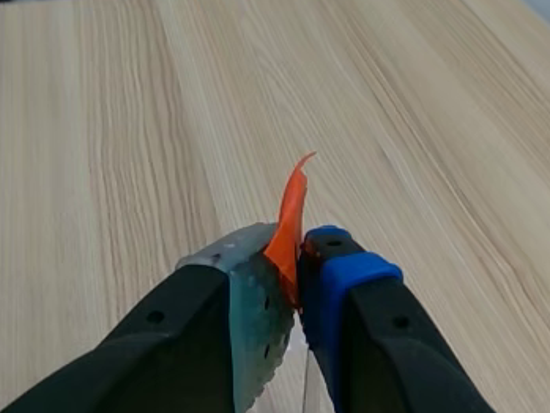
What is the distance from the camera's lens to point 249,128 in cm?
51.4

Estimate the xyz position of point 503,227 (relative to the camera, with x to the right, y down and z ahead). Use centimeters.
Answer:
(16.5, 1.5, 43.0)

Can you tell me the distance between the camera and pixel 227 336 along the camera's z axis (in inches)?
4.11

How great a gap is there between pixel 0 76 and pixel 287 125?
0.255m

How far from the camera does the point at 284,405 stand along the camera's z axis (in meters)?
0.337

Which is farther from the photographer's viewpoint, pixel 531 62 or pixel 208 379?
pixel 531 62

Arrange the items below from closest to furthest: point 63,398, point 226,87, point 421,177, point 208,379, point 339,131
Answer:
1. point 63,398
2. point 208,379
3. point 421,177
4. point 339,131
5. point 226,87

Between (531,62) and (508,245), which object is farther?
(531,62)

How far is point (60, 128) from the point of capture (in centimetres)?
51.6

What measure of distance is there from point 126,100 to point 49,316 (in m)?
0.221

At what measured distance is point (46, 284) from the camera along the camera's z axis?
0.403 meters

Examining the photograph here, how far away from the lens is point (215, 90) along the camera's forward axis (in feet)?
1.814

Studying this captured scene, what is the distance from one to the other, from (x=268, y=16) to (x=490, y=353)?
42.9 centimetres

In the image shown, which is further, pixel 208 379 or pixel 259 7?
pixel 259 7

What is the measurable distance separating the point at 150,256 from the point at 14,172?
0.448ft

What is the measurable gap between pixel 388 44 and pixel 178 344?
1.856 ft

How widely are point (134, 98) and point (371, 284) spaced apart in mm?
474

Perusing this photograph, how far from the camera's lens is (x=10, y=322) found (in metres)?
0.384

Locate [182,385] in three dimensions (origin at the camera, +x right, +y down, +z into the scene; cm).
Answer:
(-1.3, 2.5, 8.9)

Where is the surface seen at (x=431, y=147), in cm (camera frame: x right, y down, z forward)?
(12.7, -4.8, 49.6)

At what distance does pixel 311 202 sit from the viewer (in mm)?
452

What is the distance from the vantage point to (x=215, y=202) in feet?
1.488

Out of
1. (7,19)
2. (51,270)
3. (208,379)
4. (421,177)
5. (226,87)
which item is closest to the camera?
(208,379)
